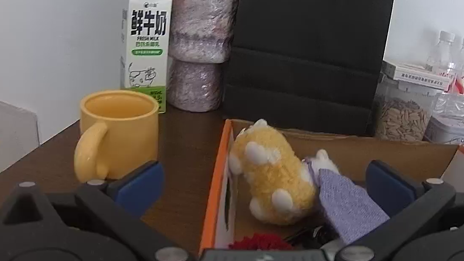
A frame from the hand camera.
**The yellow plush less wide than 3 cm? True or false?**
False

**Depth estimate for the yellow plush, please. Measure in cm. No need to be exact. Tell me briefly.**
Depth: 28 cm.

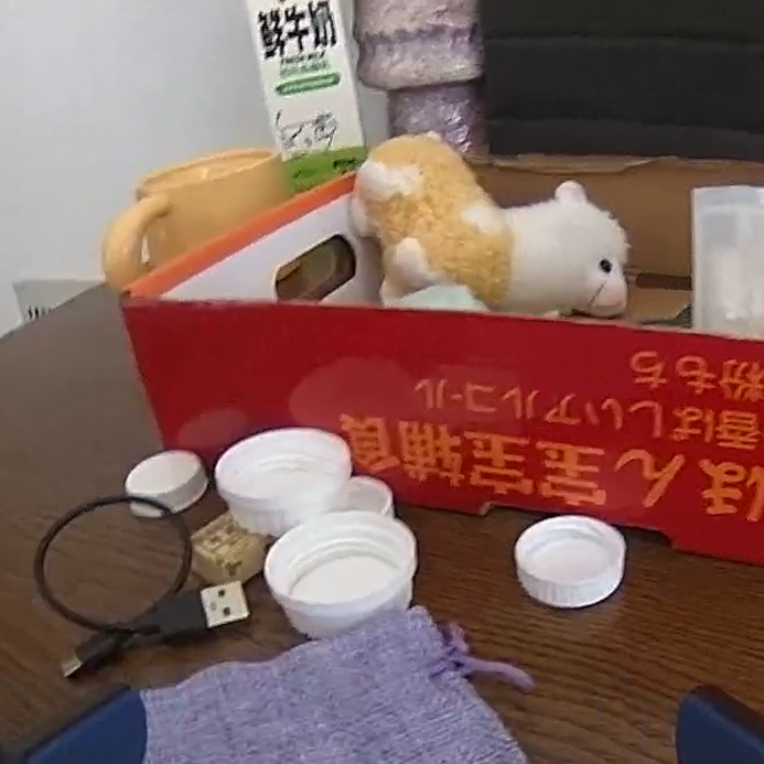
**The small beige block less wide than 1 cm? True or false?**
False

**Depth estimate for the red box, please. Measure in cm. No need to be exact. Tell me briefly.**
Depth: 22 cm.

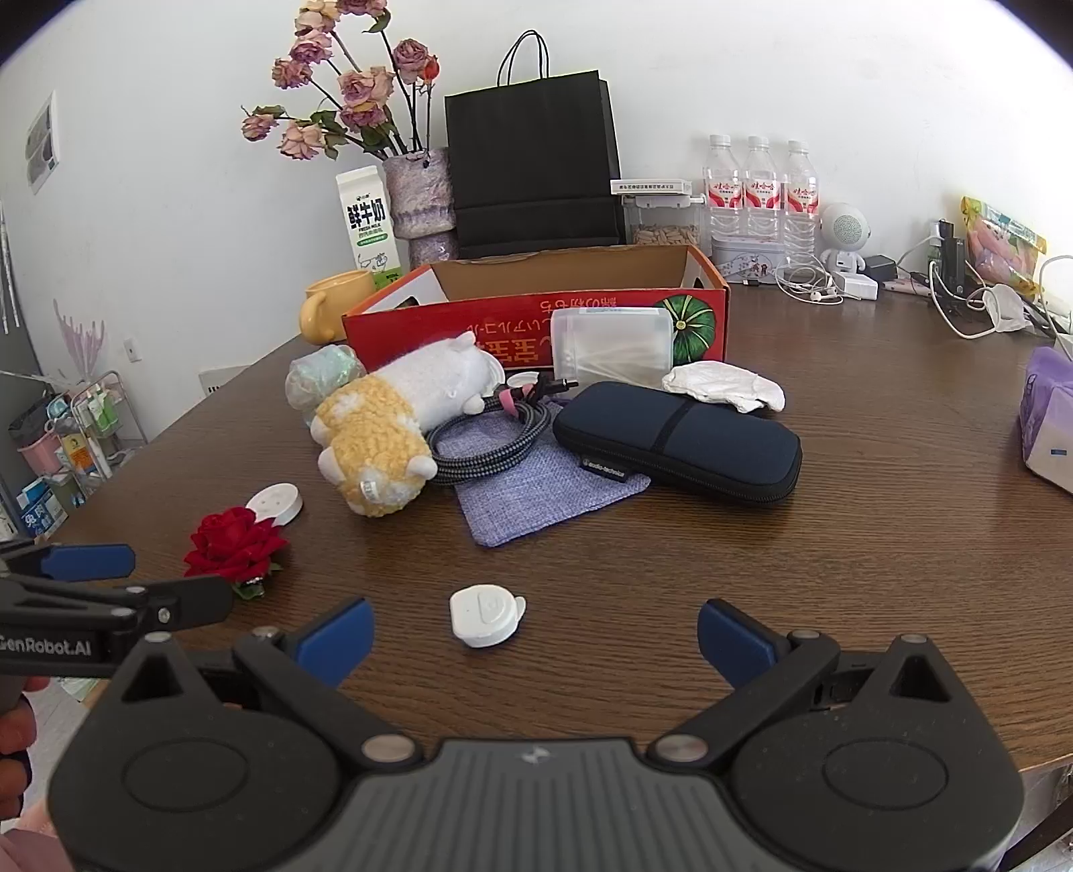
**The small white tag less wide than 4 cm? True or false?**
True

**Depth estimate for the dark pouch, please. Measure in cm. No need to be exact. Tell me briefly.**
Depth: 26 cm.

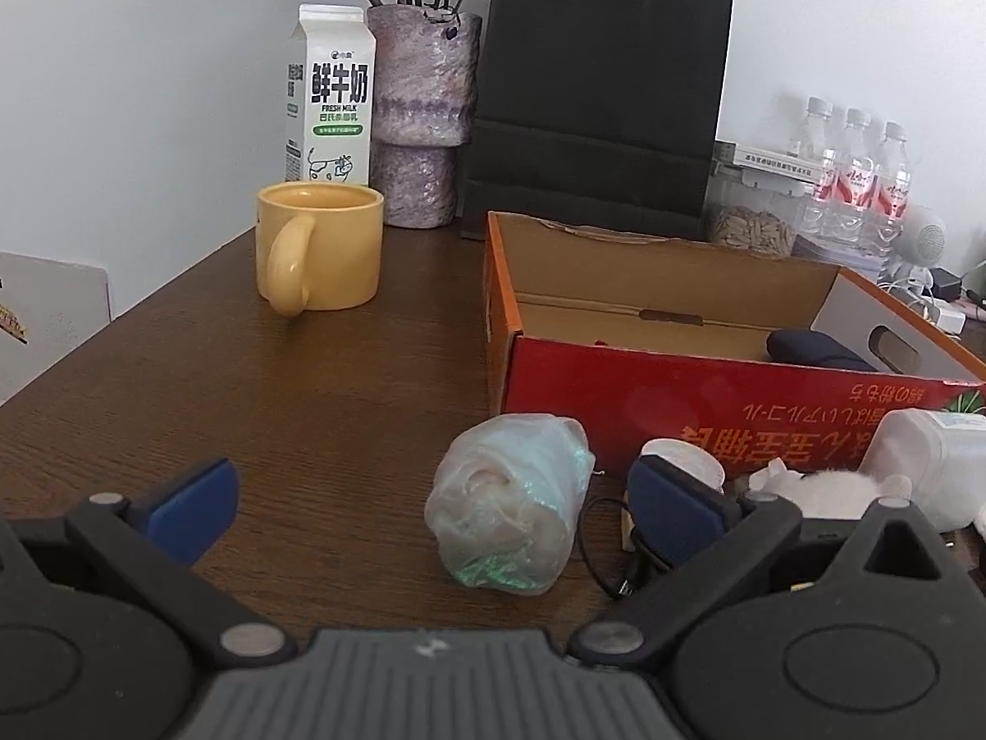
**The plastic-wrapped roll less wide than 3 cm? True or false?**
False

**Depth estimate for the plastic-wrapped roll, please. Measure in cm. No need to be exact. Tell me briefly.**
Depth: 19 cm.

